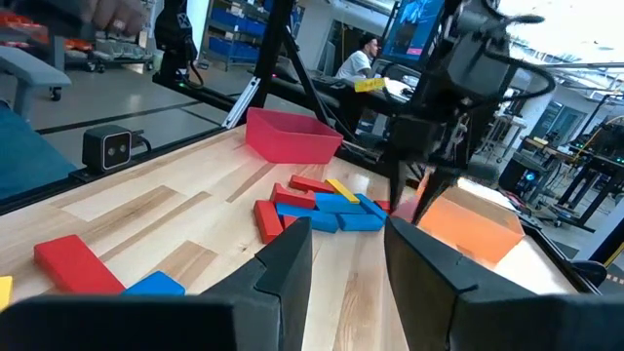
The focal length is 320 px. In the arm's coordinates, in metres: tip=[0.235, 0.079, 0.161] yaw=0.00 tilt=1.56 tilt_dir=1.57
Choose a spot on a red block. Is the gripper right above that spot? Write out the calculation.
Red block: at (76, 271)
Going straight down, the gripper lands: below the picture
Gap right in the picture ≈ -0.156 m
Gap up in the picture ≈ 0.102 m
Picture right, in the arm's axes = (cos(yaw), sin(yaw)) = (cos(0.00), sin(0.00)) = (1.000, 0.000)
Picture up, in the arm's axes = (-sin(yaw), cos(yaw)) = (0.000, 1.000)
Move = gap right × picture right + gap up × picture up = -0.156 × (1.000, 0.000) + 0.102 × (0.000, 1.000) = (-0.156, 0.102) m
Goal = tip + move = (0.235, 0.079) + (-0.156, 0.102) = (0.079, 0.181) m
Length of the move = √((-0.156)² + 0.102²) = 0.186 m
Lined up (within 0.02 m)? 0.186 ≥ 0.02, so no
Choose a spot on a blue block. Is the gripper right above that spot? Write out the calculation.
Blue block: at (324, 219)
Going straight down, the gripper lands: below the picture
Gap right in the picture ≈ 0.047 m
Gap up in the picture ≈ 0.301 m
Picture right, in the arm's axes = (cos(yaw), sin(yaw)) = (cos(0.00), sin(0.00)) = (1.000, 0.000)
Picture up, in the arm's axes = (-sin(yaw), cos(yaw)) = (0.000, 1.000)
Move = gap right × picture right + gap up × picture up = 0.047 × (1.000, 0.000) + 0.301 × (0.000, 1.000) = (0.047, 0.301) m
Goal = tip + move = (0.235, 0.079) + (0.047, 0.301) = (0.282, 0.380) m
Length of the move = √(0.047² + 0.301²) = 0.305 m
Lined up (within 0.02 m)? 0.305 ≥ 0.02, so no
